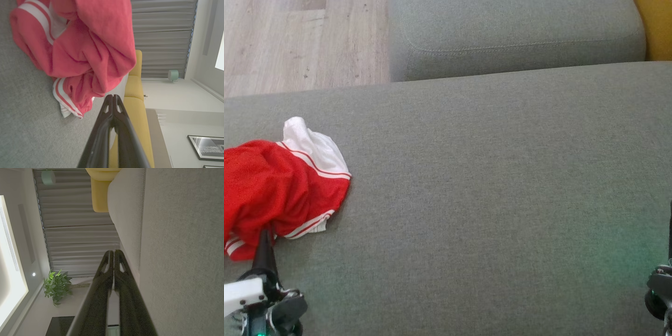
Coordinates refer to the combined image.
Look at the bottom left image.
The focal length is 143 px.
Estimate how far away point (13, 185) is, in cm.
295.6
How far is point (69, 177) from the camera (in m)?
3.37
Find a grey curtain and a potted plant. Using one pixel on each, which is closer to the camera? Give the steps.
Grey curtain: pixel (77, 237), depth ≈ 386.7 cm
Potted plant: pixel (57, 285), depth ≈ 328.4 cm
Depths: 328.4 < 386.7
Closer to the camera: potted plant
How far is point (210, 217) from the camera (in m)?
0.14
